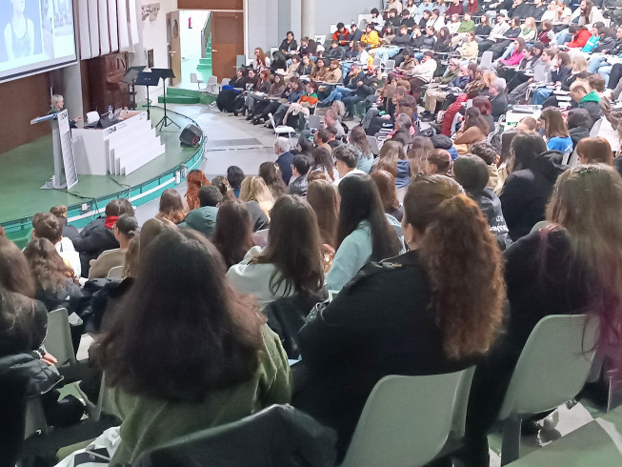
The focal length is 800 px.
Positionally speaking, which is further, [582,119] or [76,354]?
[582,119]

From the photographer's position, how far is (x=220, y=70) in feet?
63.0

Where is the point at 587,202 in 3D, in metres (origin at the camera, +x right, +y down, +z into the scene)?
(0.87, -0.10, 2.54)

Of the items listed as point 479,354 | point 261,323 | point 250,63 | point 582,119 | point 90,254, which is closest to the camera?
point 261,323

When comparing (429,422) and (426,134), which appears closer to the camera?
(429,422)

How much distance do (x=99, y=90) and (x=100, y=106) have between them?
0.29 meters

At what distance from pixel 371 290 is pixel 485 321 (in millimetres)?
342

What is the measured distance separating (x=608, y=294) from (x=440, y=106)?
10.8 meters

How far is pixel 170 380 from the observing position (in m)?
1.76

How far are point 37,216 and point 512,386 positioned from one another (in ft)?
9.24

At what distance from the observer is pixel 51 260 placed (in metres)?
3.33

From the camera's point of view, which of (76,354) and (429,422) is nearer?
(429,422)

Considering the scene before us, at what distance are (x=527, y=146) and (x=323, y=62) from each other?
11.7 meters

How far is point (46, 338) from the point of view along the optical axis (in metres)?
3.15

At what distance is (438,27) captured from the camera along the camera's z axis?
1737cm

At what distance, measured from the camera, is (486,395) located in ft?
8.71

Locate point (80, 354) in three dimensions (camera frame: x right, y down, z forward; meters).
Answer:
(-1.23, 0.64, 4.30)

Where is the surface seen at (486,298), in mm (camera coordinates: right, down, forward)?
(482, 179, 2227)

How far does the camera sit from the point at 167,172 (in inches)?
402

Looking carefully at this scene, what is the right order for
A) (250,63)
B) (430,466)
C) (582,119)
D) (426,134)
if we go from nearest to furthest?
1. (430,466)
2. (582,119)
3. (426,134)
4. (250,63)

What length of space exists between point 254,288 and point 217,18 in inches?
655

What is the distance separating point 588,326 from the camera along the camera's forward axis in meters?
2.60

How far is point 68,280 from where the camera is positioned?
135 inches
